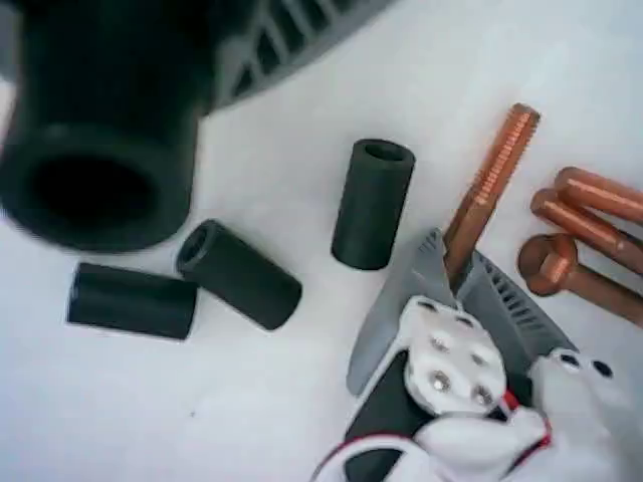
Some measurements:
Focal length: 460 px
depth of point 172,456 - 223 mm.
